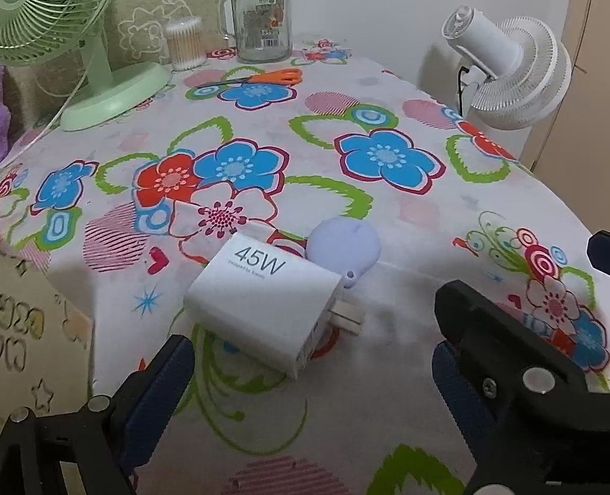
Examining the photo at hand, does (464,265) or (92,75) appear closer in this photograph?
(464,265)

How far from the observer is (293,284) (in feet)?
0.421

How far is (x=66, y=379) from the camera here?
0.098m

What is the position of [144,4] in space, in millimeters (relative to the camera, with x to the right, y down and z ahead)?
(-252, -379, 336)

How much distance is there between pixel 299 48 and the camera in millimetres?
419

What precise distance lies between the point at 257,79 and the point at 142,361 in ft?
1.059

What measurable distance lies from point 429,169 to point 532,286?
0.112 meters

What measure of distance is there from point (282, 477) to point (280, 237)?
124 millimetres

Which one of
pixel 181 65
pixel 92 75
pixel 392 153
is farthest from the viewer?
pixel 181 65

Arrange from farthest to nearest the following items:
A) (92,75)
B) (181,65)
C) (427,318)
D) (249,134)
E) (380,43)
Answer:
(380,43)
(181,65)
(92,75)
(249,134)
(427,318)

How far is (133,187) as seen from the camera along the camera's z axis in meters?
0.214

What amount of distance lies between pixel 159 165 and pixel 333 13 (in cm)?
47.1

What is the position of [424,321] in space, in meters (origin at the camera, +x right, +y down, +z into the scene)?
(0.057, 0.036, 0.142)

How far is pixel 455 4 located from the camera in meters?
0.506

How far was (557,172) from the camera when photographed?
87.4 cm

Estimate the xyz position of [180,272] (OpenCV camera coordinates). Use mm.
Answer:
(-68, 14, 165)

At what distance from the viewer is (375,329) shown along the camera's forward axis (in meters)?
0.141

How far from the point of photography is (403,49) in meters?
0.575

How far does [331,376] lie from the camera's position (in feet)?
0.422

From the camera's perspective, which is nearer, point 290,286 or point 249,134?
point 290,286

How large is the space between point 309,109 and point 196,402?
0.836 ft

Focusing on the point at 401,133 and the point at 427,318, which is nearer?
the point at 427,318

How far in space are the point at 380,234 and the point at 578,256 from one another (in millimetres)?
151
